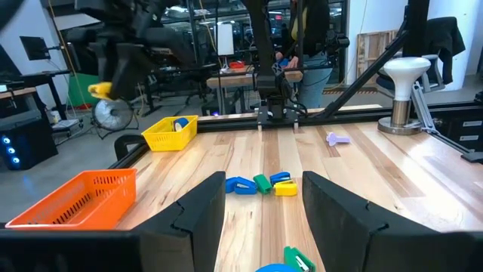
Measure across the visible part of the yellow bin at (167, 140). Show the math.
Physical size ≈ 15.3 cm
Edges: (143, 135), (196, 132)
Size in pixels = √((196 − 143)² + (135 − 132)²) = 53 px
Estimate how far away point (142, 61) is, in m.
0.346
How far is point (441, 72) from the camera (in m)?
2.478
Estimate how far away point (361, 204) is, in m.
0.073
